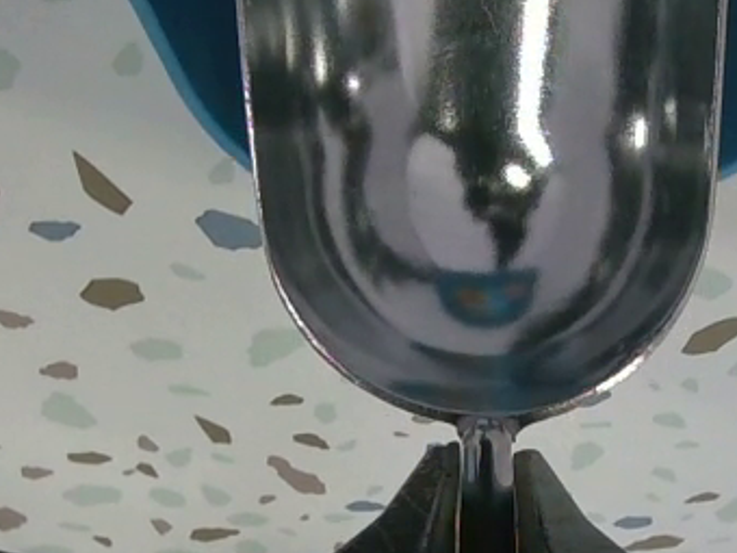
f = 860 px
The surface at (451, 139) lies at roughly 112 mm from the camera.
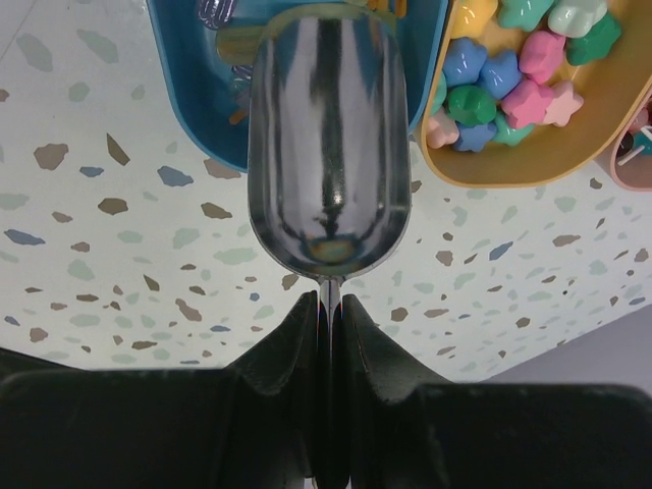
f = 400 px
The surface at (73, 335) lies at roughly 309 mm from the camera.
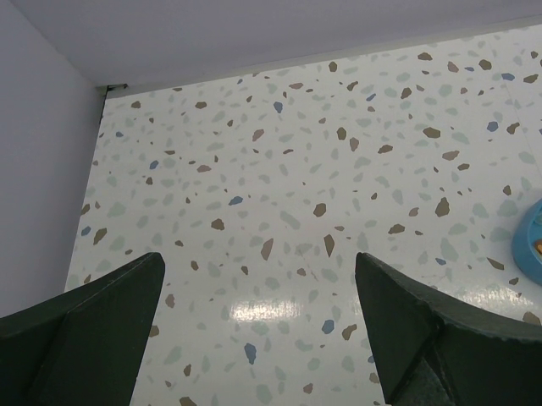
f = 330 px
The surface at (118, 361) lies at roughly 105 mm from the camera.
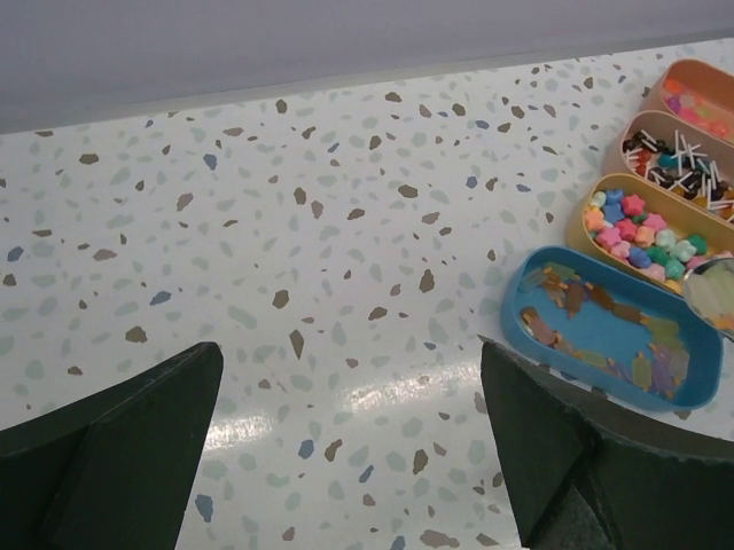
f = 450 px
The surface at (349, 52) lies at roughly 515 mm from the camera.
